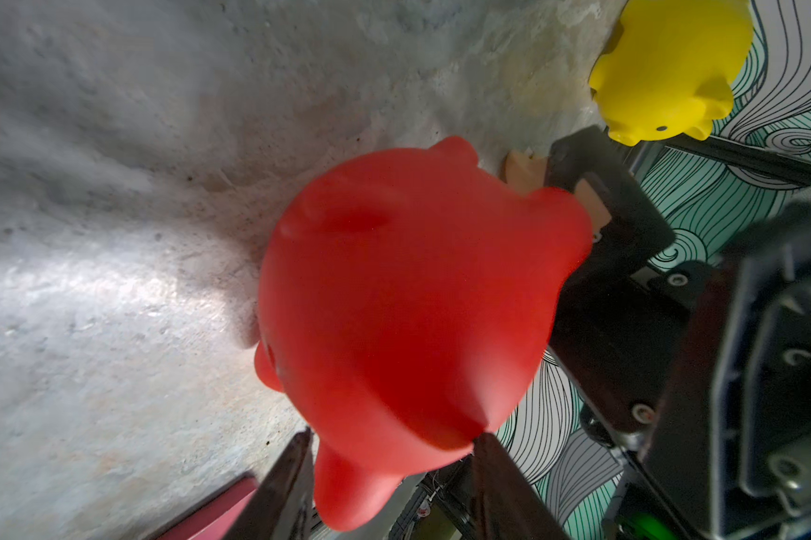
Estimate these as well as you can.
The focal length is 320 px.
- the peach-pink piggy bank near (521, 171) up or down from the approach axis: up
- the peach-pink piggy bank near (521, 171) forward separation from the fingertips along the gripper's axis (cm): 19
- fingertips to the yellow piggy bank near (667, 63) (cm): 35
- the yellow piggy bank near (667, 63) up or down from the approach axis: up
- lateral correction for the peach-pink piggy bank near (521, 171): right
